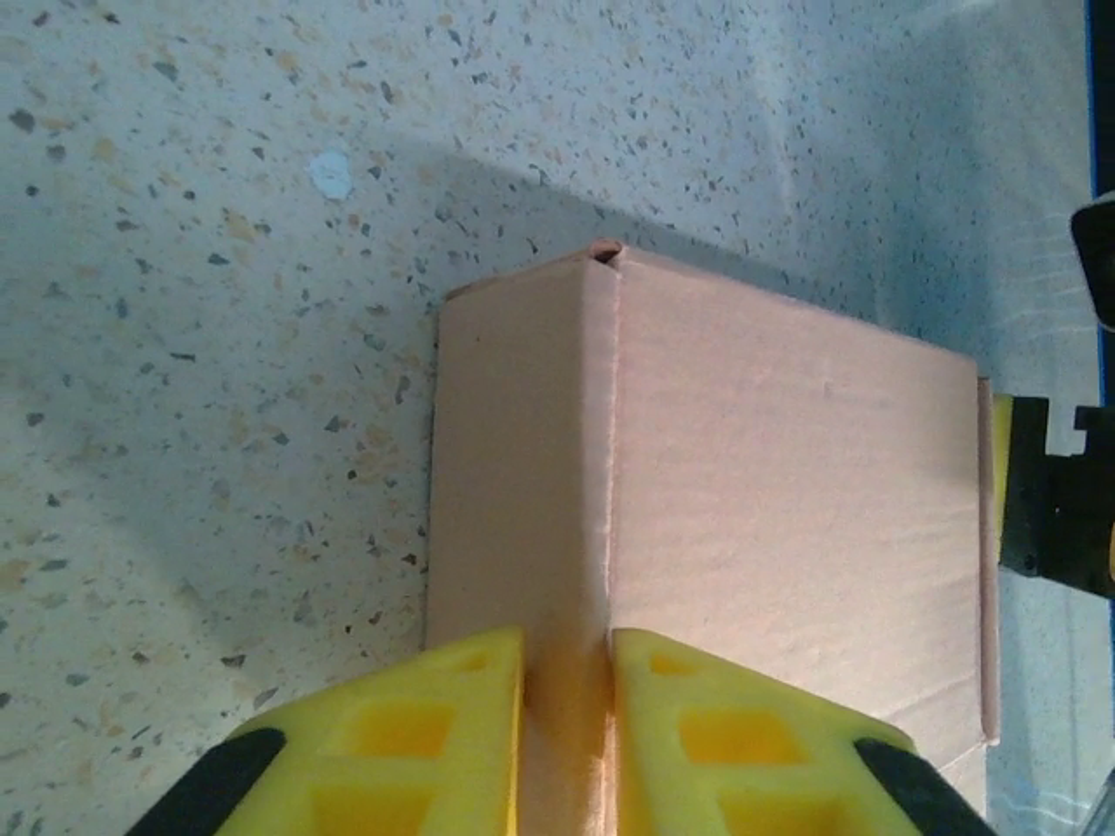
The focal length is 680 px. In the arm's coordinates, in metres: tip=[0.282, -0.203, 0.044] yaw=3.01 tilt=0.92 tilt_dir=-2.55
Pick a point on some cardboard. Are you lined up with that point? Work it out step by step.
Cardboard: pixel (715, 462)
Spot straight below the gripper: (566, 666)
Offset right in the picture ≈ 0.027 m
Offset up in the picture ≈ 0.028 m
Picture right, in the arm's axes = (cos(yaw), sin(yaw)) = (cos(3.01), sin(3.01)) = (-0.991, 0.131)
Picture up, in the arm's axes = (-sin(yaw), cos(yaw)) = (-0.131, -0.991)
Move = offset right · picture right + offset up · picture up = 0.027 · (-0.991, 0.131) + 0.028 · (-0.131, -0.991) = (-0.030, -0.024) m
Target = tip + move = (0.282, -0.203) + (-0.030, -0.024) = (0.252, -0.227) m
Length of the move = √((-0.030)² + (-0.024)²) = 0.038 m
Lined up (within 0.02 m)? 0.038 ≥ 0.02, so no
